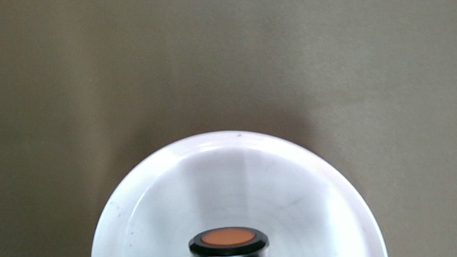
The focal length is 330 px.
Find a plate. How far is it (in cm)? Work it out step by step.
Location: (229, 178)
Opposite edges: (99, 222), (377, 224)
Apparent size = √((377 − 99)² + (224 − 222)²) = 278 px
Actual size ≈ 17.0 cm
Distance = focal length × actual size ÷ apparent size = 330 × 17.0 ÷ 278 = 20.2 cm
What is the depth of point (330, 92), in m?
0.205
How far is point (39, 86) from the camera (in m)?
0.220
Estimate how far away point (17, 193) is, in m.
0.231
